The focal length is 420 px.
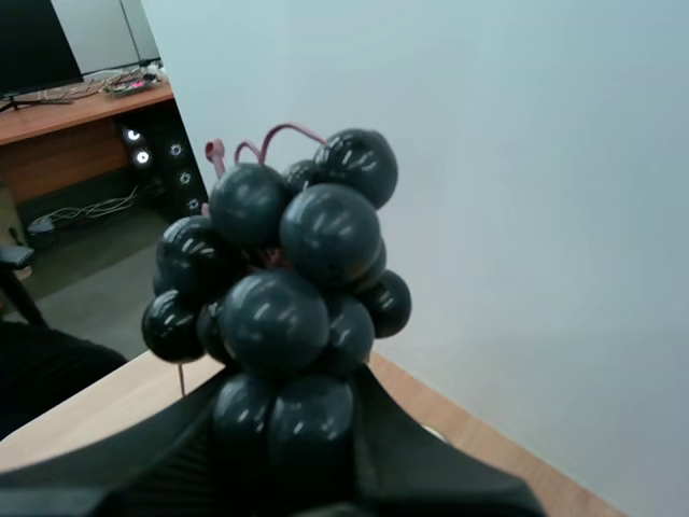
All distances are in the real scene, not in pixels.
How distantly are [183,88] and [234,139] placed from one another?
0.420 feet

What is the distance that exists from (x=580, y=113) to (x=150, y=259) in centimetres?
215.8

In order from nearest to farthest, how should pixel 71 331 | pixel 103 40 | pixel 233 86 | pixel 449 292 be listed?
pixel 449 292 < pixel 233 86 < pixel 71 331 < pixel 103 40

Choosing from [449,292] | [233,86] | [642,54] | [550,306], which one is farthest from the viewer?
[233,86]

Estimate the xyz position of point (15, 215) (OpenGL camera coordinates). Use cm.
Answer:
(-161.5, 22.8, -201.1)

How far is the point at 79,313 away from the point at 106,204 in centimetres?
89.6

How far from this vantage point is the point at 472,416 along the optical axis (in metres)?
0.504

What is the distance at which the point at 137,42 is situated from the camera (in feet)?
7.929

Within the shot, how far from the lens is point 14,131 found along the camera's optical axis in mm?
1645

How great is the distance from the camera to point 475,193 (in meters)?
0.351

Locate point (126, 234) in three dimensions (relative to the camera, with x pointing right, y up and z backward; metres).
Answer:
(-1.228, 0.159, -2.309)

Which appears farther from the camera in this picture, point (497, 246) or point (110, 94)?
point (110, 94)

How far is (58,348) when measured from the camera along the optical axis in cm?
92.2

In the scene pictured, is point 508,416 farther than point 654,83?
Yes

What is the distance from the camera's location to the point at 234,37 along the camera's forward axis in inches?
18.52

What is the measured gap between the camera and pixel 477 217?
361 millimetres

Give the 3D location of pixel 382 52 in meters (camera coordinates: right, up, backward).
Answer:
(0.029, 0.174, -0.344)

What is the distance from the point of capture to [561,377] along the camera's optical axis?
1.247ft

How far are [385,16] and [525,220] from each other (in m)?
0.194

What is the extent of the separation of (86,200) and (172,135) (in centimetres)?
87.3

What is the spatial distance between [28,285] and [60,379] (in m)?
1.486

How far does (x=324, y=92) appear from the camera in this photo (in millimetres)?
415

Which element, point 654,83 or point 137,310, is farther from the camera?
point 137,310
